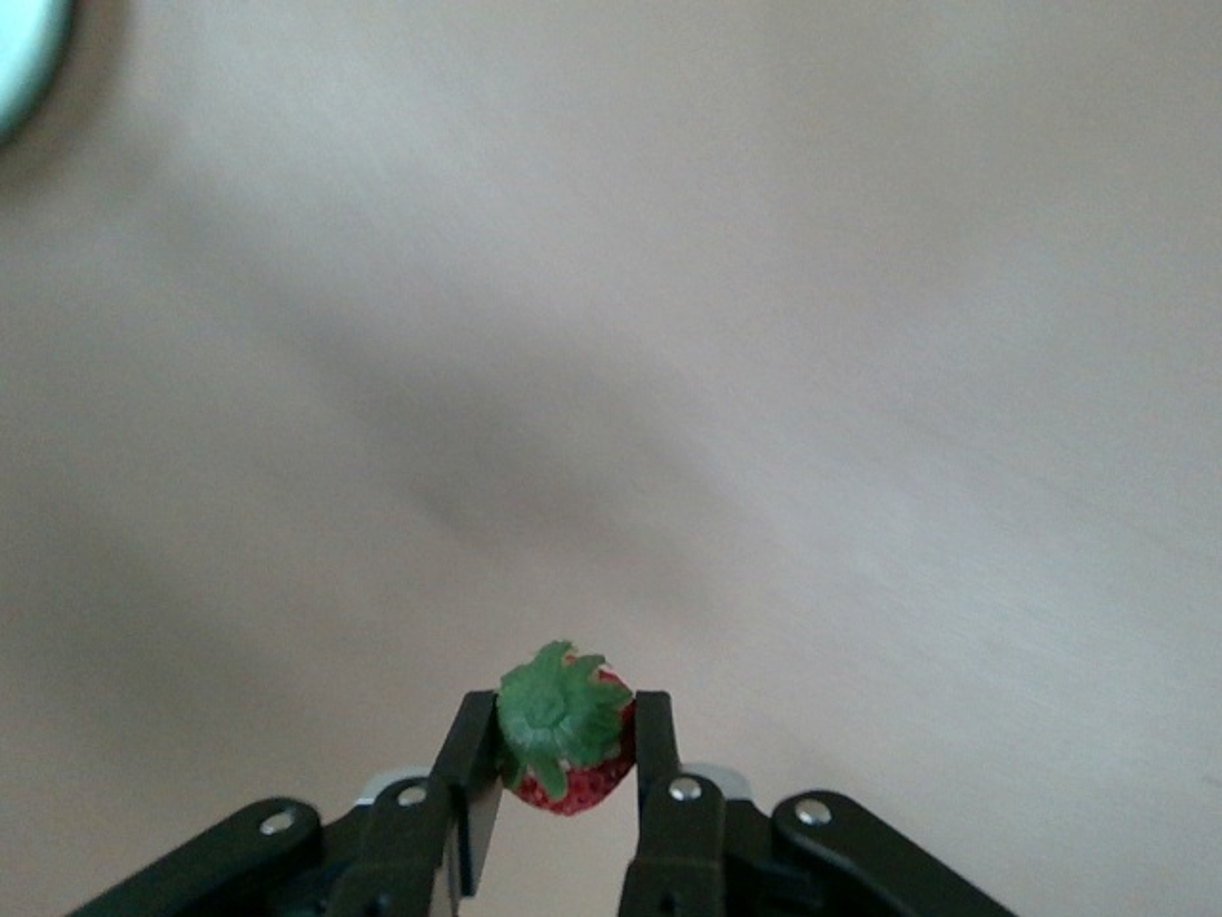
The strawberry at (566, 707) is roughly 26 millimetres across.
The estimated depth of the strawberry at (566, 707) from the camera is 141 millimetres.
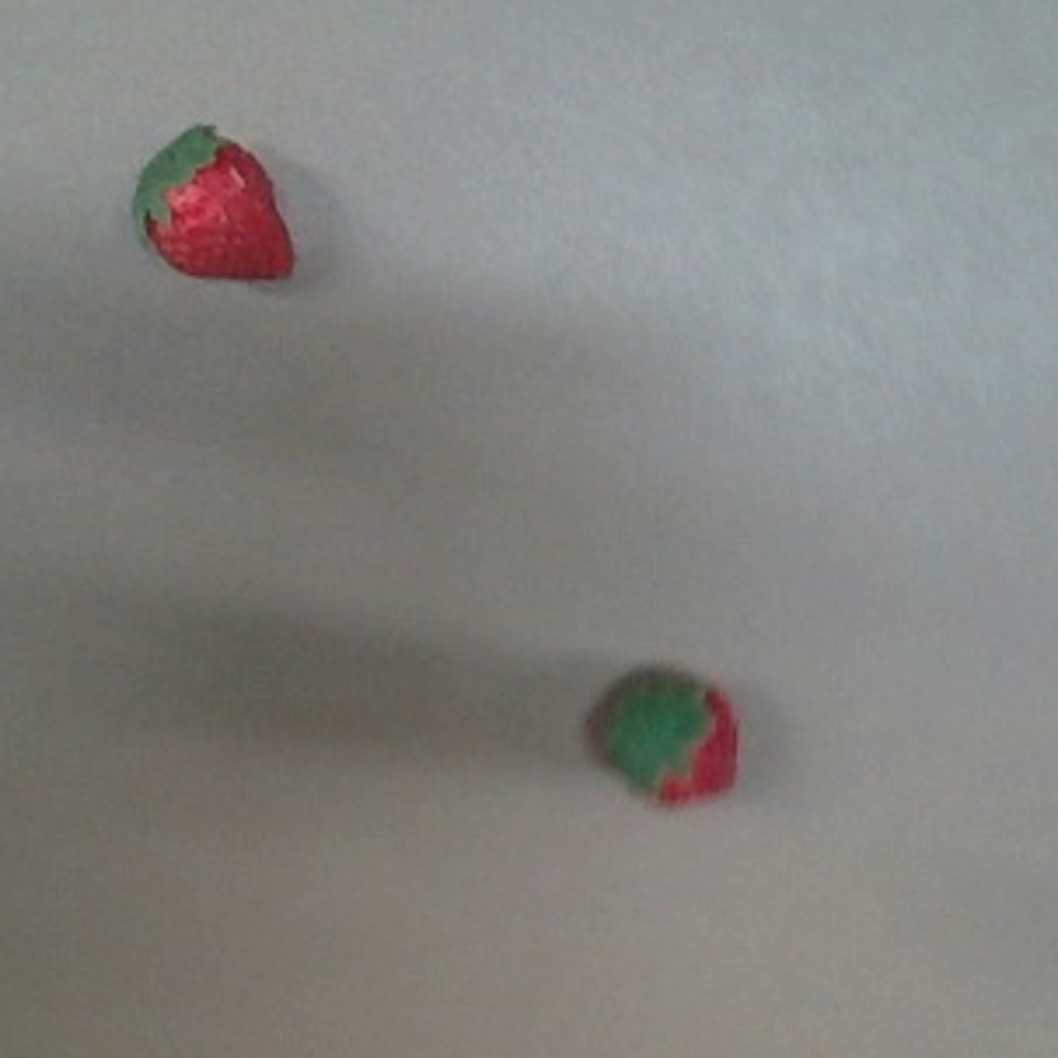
The small red strawberry at (204, 200) is roughly 36 millimetres across.
The estimated depth of the small red strawberry at (204, 200) from the camera is 291 millimetres.
